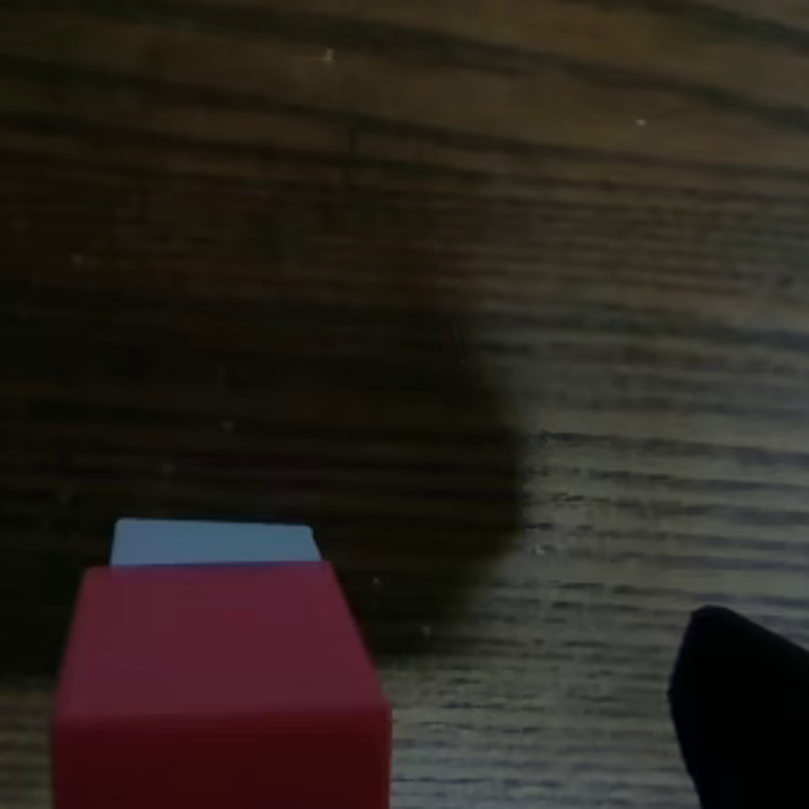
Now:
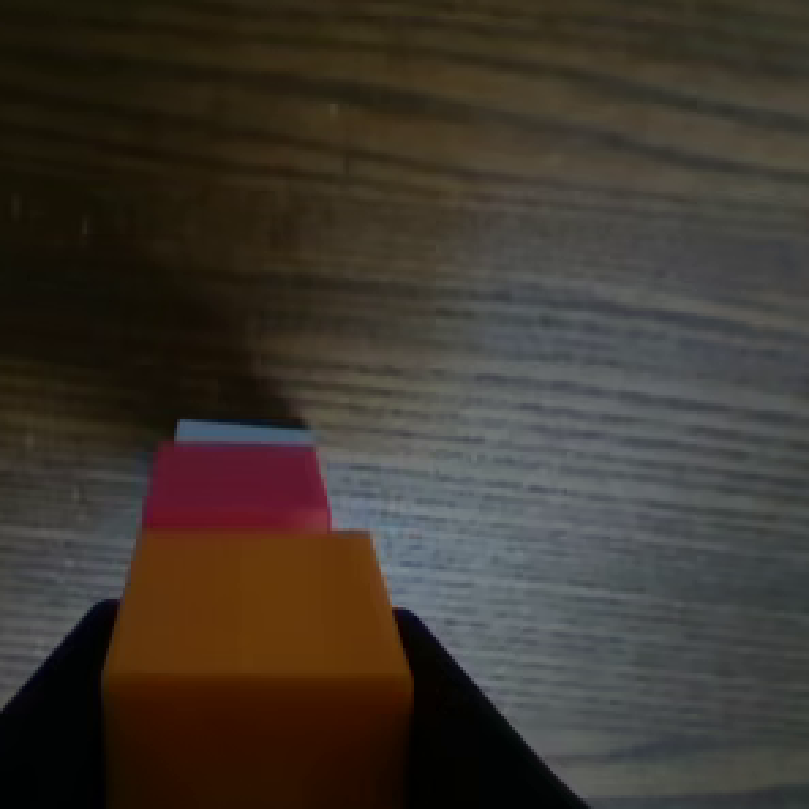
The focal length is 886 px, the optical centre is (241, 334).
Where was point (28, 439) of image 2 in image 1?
out of view
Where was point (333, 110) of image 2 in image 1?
[327, 59]
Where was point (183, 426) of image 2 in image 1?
[123, 530]
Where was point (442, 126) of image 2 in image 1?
[482, 81]
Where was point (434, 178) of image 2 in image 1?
[472, 155]
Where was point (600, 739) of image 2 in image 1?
out of view
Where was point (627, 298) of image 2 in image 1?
[741, 318]
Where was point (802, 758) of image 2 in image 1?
out of view
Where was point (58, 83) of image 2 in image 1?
out of view
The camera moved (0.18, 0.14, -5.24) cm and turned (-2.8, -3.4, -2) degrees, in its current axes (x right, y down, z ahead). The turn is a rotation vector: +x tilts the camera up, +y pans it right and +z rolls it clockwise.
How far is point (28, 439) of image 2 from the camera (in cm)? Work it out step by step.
In image 1: out of view, so can't triangulate
Estimated depth ≈ 17.0 cm
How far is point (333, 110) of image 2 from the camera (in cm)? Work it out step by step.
In image 1: (327, 59)
Lens distortion: small
Corrected for the turn = (327, 59) rotated by (2.8, 3.4, 2) degrees = (393, 13)
Shift in y = 13 − 110 = -97 px
Pixels from centre = 13 − 334 = -321 px
Depth = (focal length × move down − pixels from centre × move ahead) ÷ shift = (886 × 0.14 − (-321) × (-5.24)) ÷ (-97) = (124.04 − 1682.04) ÷ (-97) = -1558 ÷ (-97) = 16.1 cm
